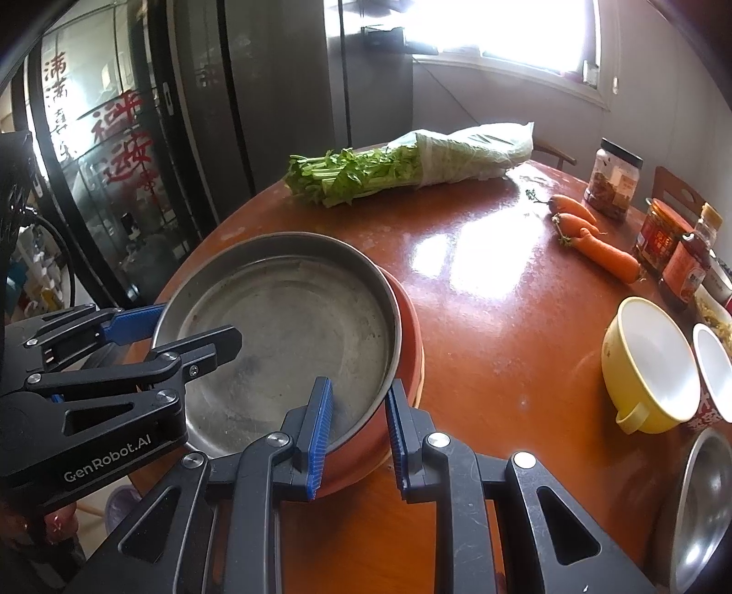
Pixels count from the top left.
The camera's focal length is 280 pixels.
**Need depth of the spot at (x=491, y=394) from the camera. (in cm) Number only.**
16

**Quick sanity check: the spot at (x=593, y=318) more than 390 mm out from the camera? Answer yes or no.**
no

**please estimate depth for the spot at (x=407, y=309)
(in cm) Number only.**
15

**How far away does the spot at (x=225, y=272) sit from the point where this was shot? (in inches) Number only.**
7

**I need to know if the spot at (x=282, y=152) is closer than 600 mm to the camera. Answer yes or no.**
no

